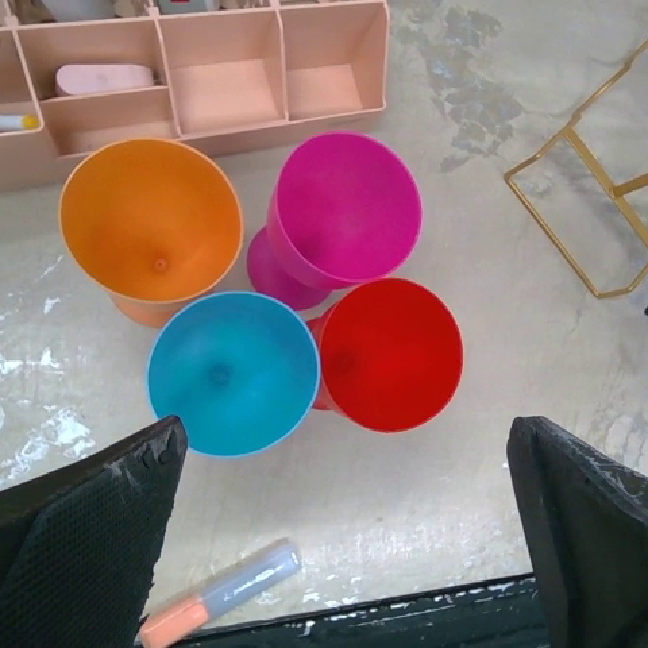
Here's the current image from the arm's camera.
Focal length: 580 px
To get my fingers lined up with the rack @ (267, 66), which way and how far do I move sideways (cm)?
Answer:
8.5 centimeters left.
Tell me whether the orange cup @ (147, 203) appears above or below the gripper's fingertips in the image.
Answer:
Above.
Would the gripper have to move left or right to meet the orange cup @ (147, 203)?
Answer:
Left.
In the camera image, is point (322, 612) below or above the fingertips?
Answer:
Below.
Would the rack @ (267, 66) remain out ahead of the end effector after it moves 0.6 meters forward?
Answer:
No.
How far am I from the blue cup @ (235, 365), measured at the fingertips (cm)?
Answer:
25.2 centimeters.
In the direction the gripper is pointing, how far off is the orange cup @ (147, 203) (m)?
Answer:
0.197 meters.
